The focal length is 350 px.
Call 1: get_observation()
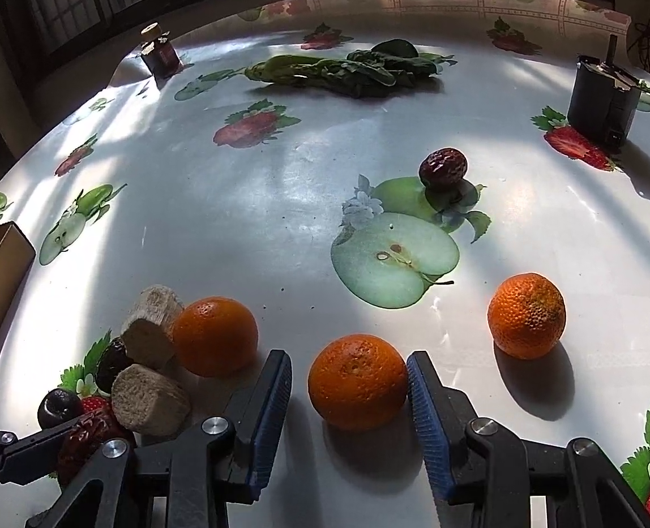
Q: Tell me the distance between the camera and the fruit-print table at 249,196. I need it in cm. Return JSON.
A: {"result_cm": 20.8}
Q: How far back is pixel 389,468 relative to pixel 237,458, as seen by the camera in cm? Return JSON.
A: {"result_cm": 3.2}
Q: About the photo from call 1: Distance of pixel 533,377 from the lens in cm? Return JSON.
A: {"result_cm": 11.1}
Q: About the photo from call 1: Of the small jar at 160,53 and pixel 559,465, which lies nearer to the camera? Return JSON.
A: {"result": "pixel 559,465"}
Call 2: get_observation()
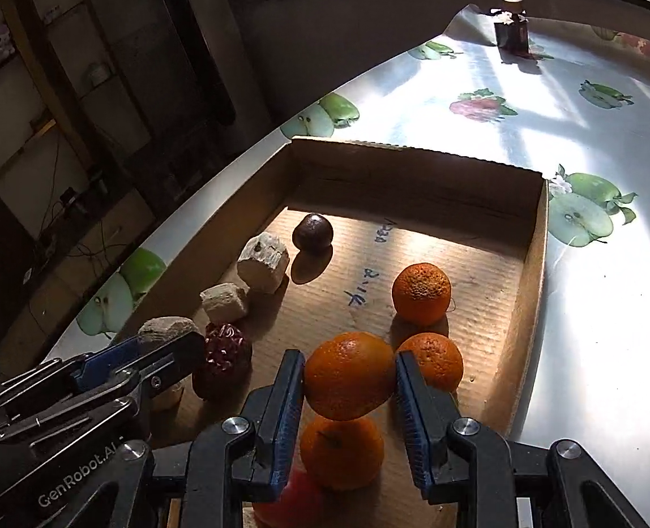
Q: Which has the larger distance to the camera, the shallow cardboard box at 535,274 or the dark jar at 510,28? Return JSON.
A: {"result": "dark jar"}
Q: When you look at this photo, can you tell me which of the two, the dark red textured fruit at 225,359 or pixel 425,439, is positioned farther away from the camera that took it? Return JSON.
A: {"result": "dark red textured fruit at 225,359"}
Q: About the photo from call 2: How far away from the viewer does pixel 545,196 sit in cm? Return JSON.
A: {"result_cm": 17.2}
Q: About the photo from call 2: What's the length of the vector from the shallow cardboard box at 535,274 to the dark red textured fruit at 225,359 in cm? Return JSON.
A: {"result_cm": 16.2}
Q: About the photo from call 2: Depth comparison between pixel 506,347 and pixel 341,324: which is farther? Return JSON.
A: {"result": "pixel 341,324"}
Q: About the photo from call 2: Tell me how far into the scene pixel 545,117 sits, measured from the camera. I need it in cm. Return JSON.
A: {"result_cm": 28.4}
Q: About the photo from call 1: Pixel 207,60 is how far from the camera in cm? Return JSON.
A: {"result_cm": 48.0}
